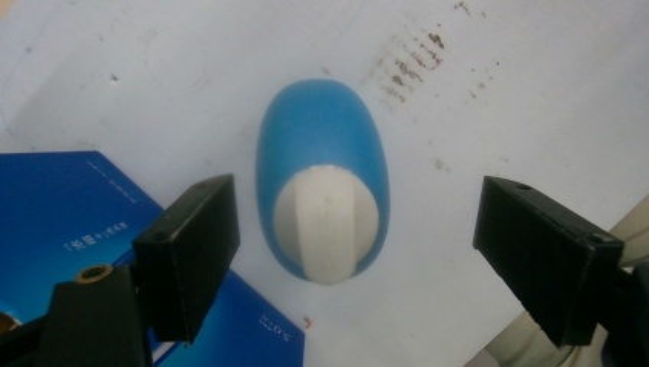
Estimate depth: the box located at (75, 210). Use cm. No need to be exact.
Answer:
It's about 20 cm away.
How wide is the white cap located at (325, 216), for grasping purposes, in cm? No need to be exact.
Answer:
3 cm
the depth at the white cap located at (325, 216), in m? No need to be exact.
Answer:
It's about 0.09 m away.
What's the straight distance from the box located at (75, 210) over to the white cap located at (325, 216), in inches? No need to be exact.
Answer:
Approximately 7 in.
